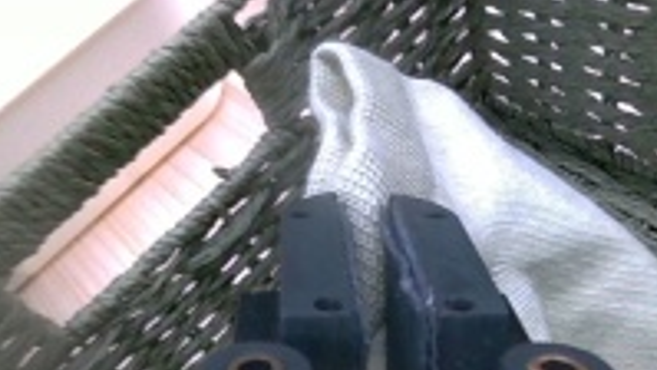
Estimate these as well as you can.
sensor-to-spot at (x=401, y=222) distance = 9.9 cm
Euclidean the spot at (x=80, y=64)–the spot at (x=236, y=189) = 9.8 cm
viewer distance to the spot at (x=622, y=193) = 23.9 cm
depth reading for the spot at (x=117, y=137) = 16.8 cm
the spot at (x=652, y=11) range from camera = 19.4 cm
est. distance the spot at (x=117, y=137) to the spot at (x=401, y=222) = 9.3 cm
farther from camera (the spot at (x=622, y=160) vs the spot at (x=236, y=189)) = The spot at (x=622, y=160)
